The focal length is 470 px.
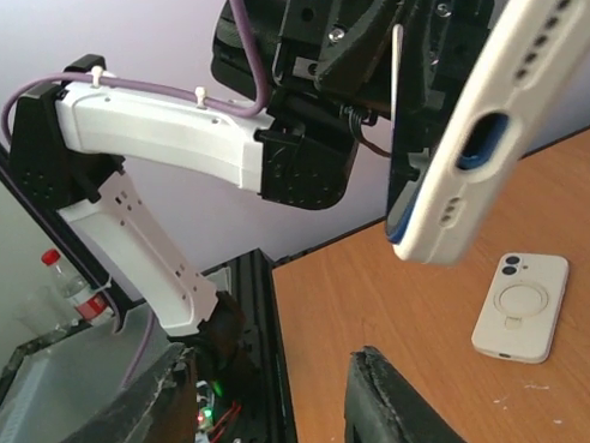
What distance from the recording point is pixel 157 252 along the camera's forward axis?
0.486m

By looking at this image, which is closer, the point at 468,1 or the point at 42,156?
the point at 468,1

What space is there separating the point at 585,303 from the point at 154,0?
0.668m

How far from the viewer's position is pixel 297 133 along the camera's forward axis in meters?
0.324

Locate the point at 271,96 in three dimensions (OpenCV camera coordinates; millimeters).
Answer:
(-16, -86, 320)

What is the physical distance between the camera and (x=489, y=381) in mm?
501

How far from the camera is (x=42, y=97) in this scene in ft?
1.161

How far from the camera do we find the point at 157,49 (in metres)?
0.684

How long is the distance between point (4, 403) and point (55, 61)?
61.2 cm

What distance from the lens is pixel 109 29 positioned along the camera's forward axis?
2.167ft

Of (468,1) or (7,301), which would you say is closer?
(468,1)

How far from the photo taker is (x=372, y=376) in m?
0.080

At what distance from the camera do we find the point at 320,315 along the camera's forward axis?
0.680m

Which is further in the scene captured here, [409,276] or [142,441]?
[409,276]

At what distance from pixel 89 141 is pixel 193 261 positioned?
53.0cm

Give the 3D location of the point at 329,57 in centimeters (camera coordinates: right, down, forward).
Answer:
(1.5, -7.3, 20.7)

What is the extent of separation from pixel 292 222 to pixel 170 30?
389 mm

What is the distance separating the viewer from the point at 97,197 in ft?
1.387

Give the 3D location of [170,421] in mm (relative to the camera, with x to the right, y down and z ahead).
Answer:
(-21, 34, 79)

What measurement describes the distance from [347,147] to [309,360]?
0.376 metres

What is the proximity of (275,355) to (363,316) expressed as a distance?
0.436ft

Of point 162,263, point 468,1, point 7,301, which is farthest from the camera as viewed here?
point 7,301

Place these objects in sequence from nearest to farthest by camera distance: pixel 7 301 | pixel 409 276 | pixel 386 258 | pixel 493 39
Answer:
pixel 493 39 < pixel 409 276 < pixel 386 258 < pixel 7 301
